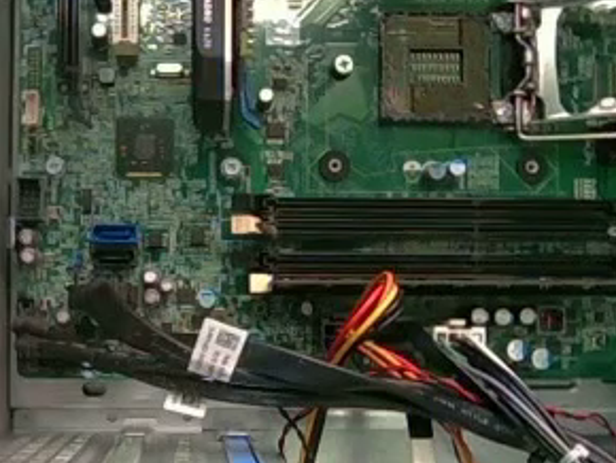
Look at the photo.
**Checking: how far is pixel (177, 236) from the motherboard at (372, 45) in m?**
0.104 m

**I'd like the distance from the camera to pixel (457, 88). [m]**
0.333 m

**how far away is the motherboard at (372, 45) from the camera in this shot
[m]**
0.332 m

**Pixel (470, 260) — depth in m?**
0.321 m

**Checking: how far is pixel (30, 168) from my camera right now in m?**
0.309 m

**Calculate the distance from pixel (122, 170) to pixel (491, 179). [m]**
0.139 m

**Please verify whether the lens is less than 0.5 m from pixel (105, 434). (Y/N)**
Y

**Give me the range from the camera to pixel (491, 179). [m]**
0.332 m

